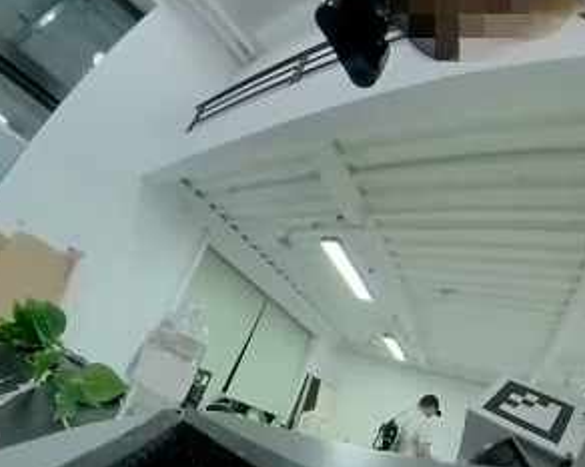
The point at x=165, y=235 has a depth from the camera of 3117mm.
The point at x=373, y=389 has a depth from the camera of 5557mm.
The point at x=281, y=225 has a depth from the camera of 3509mm.
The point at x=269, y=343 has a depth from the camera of 4819mm.
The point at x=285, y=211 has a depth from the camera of 3264mm.
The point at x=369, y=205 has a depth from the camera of 2808mm.
